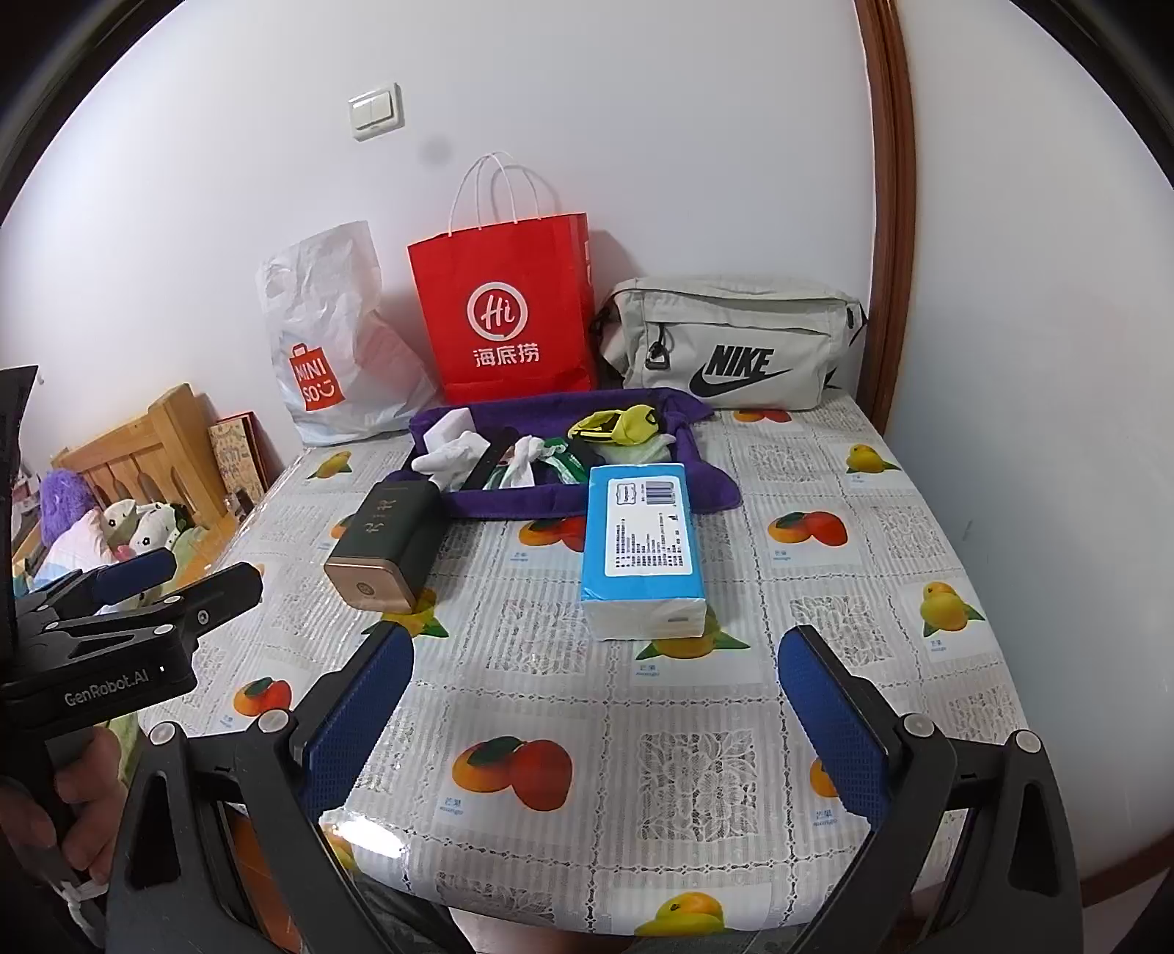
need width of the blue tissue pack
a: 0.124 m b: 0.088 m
b

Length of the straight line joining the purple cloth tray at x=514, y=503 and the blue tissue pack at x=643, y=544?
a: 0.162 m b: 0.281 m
a

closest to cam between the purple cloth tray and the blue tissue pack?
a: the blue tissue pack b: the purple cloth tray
a

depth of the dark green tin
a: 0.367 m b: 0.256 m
a

